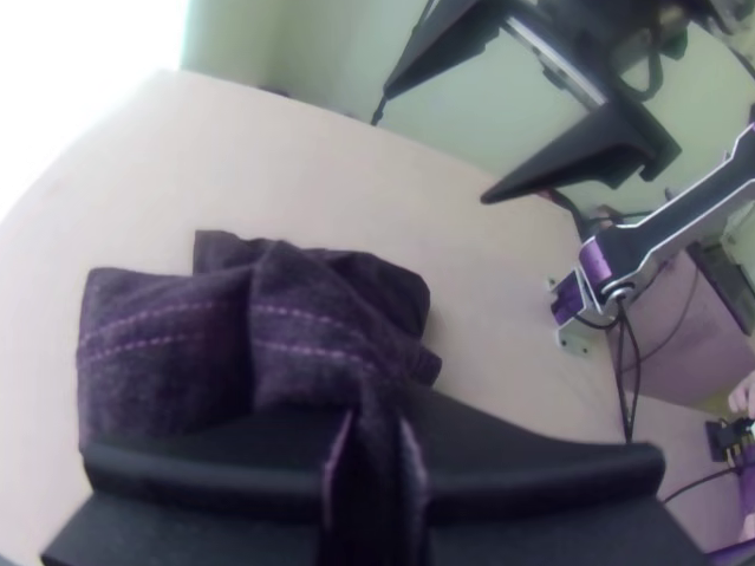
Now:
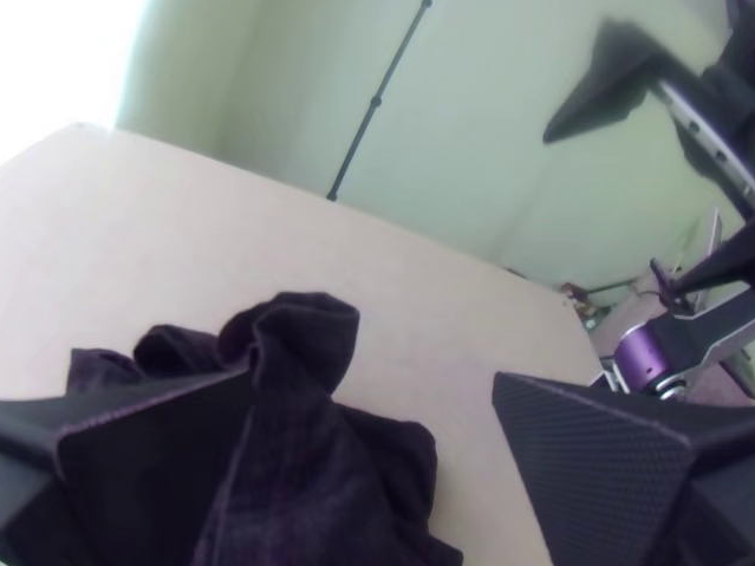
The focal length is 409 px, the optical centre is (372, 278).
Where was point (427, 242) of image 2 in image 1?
[446, 161]
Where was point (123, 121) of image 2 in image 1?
[186, 61]
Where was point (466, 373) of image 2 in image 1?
[462, 257]
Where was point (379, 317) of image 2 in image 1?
[401, 214]
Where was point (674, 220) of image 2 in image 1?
[707, 159]
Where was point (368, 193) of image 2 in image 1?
[412, 113]
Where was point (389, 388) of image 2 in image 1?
[403, 260]
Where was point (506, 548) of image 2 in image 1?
[475, 378]
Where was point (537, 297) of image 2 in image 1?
[537, 209]
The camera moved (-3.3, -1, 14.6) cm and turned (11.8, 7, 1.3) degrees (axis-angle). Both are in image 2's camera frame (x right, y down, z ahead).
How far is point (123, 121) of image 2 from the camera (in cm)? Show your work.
Match in image 1: (186, 61)
Lens distortion: too large to triangulate
Depth by eye ≈ 72.9 cm
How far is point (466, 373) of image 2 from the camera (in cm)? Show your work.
Match in image 1: (462, 257)
Lens distortion: small
With the camera's turn undone = (462, 257) rotated by (-11.8, -7, -1.3) degrees = (412, 340)
Parallax in x = 412 - 466 = -54 px
Pixels from centre = 412 - 372 = 40 px
Depth = (focal length * move right - pixels from centre * move ahead) / parallax = (409 * (-3.3) - 40 * 14.6) / (-54) = (-1349.7 - 584) / (-54) = -1933.7 / (-54) = 35.8 cm
